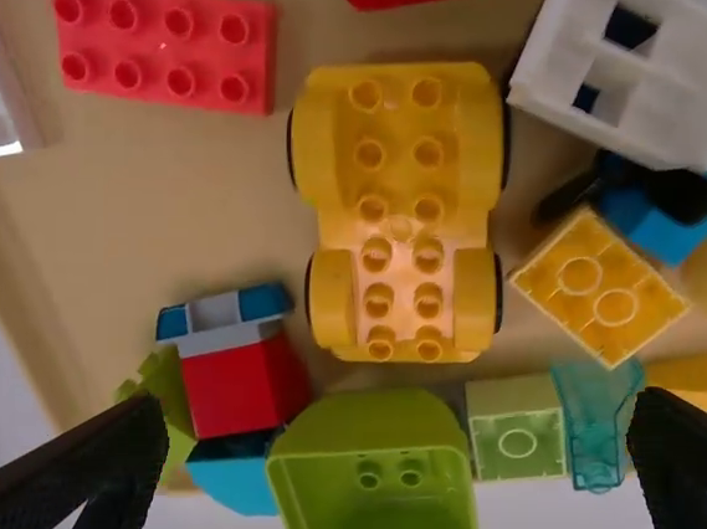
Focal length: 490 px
Which side of the black wheel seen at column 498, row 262, left or right from the camera's view, can a gripper come in from sideways with no risk of bumping the blue block seen at column 225, row 466?
right
If someone looks at a mirrored copy of this photo, which side, left or right, should they search for the blue block seen at column 225, row 466?
right
Would panning the wrist camera slightly left bring the black wheel nearer the image centre?
no
Camera's-eye view: which sideways move, right or left, would risk hitting the yellow block seen at column 587, row 280?
right
If this photo were flipped upside down, would the black wheel appear below the blue block seen at column 225, row 466?
yes
If pixels are streamed from the bottom row upward, does the black wheel arrive before the blue block seen at column 225, row 466?
no
